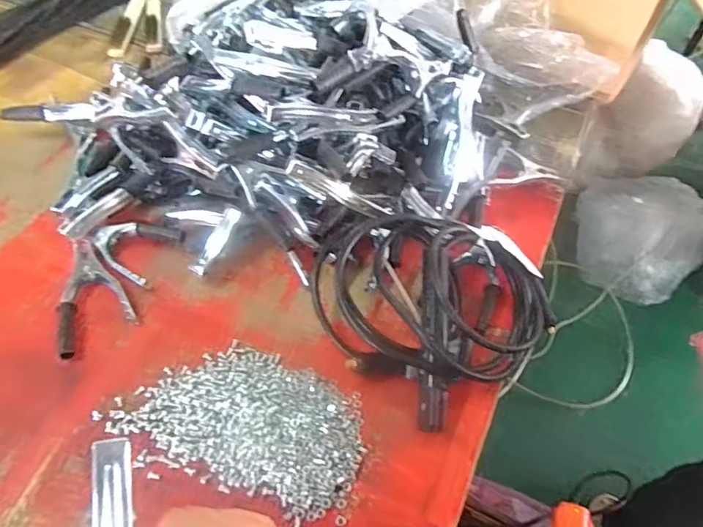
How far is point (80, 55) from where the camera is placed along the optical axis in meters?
0.913

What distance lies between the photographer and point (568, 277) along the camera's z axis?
154.3cm

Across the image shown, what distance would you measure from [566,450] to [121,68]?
4.317 ft

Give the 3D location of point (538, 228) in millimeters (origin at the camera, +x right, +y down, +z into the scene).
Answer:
(251, -48, 690)

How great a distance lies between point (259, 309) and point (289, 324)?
0.043 meters

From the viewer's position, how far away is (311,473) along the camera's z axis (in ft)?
1.580

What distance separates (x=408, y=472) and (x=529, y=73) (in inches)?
23.61

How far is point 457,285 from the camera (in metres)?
0.604

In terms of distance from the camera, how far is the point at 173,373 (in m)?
0.539

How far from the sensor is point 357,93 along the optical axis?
622 mm

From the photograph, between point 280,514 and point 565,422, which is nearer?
point 280,514

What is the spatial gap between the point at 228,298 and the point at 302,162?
183 millimetres

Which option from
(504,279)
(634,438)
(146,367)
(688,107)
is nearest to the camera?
(146,367)

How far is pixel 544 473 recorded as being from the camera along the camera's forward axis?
1336 mm

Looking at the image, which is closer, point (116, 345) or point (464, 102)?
point (116, 345)

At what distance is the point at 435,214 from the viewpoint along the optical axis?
2.168 feet

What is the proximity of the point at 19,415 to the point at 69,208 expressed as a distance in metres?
0.234

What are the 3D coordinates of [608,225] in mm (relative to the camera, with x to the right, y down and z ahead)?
(794, -116, 1586)

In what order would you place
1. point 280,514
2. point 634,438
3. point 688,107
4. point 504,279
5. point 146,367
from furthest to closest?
point 688,107 > point 634,438 > point 504,279 > point 146,367 > point 280,514

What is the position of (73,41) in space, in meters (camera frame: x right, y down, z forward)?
(-0.515, -0.412, 0.952)

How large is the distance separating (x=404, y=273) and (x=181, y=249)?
28.0cm

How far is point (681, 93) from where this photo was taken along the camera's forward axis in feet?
5.389

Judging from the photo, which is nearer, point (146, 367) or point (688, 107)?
point (146, 367)
